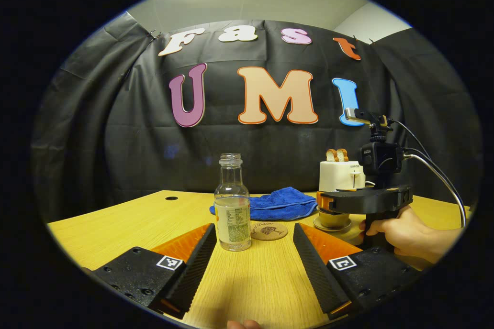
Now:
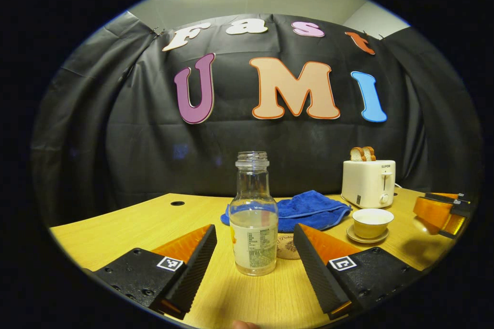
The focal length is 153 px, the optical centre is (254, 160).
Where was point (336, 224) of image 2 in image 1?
[307, 215]
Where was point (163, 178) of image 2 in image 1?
[158, 176]
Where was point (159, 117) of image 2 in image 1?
[154, 120]
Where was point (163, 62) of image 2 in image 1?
[159, 67]
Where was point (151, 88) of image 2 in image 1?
[148, 92]
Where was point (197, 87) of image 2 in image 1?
[190, 94]
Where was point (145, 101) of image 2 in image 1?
[141, 104]
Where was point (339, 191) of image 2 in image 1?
[316, 189]
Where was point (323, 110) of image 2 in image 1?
[303, 116]
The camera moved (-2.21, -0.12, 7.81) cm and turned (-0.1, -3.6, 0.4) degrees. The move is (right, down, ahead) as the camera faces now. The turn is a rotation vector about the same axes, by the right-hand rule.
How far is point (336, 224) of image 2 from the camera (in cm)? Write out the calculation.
In image 1: (307, 215)
Lens distortion: too large to triangulate
Depth by eye ≈ 31.4 cm
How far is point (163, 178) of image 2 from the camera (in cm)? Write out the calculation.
In image 1: (158, 176)
Lens distortion: too large to triangulate
Depth by eye ≈ 65.8 cm
